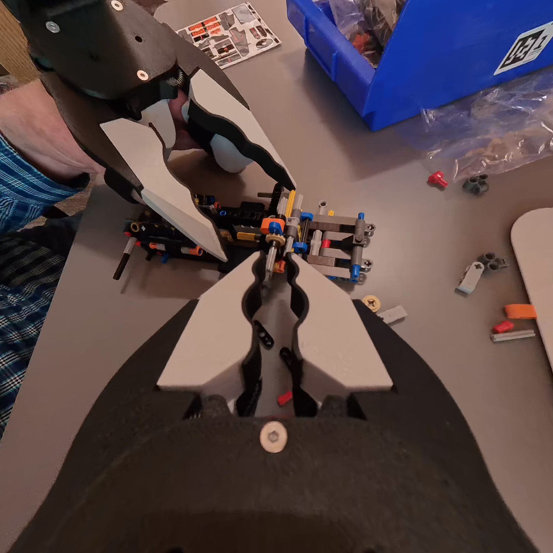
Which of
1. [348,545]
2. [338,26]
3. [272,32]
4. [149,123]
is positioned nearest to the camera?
[348,545]

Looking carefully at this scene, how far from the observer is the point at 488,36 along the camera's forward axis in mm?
177

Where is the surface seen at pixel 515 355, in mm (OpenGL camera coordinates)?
(151, -50, -147)

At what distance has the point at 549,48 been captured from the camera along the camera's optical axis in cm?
20.8

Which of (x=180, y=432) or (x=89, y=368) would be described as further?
(x=89, y=368)

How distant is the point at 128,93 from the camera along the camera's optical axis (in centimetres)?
13.6

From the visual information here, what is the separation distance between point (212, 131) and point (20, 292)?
293mm

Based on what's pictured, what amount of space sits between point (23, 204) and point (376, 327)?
0.311 meters

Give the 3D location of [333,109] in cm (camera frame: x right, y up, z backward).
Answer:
(6.2, 18.3, -25.4)

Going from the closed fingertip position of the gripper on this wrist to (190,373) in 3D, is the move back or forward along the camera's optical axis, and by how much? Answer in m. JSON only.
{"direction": "back", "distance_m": 0.086}

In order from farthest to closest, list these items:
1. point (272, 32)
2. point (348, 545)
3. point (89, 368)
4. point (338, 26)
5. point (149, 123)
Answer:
1. point (272, 32)
2. point (338, 26)
3. point (89, 368)
4. point (149, 123)
5. point (348, 545)

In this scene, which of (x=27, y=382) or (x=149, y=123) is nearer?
(x=149, y=123)

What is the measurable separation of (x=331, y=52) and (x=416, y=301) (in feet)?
0.782

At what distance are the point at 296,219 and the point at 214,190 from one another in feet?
0.367

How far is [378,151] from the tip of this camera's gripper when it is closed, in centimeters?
16.1

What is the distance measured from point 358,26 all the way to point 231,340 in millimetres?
316

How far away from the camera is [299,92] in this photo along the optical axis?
27.2 centimetres

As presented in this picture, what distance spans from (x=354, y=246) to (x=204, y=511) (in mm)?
164

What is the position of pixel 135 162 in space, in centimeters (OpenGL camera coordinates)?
(-8.2, 6.6, -13.5)

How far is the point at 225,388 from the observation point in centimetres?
6.7

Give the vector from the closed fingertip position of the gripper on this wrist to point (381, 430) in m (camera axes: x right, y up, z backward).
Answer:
(0.023, -0.049, 0.102)

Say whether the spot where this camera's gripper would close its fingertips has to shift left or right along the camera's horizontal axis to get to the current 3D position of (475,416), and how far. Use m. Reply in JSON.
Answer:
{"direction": "right", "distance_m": 0.119}

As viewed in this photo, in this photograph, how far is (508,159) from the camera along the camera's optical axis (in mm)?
188

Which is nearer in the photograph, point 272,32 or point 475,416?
point 475,416

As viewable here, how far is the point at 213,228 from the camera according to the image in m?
0.150

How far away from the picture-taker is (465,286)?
0.160m

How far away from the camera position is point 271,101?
0.900 ft
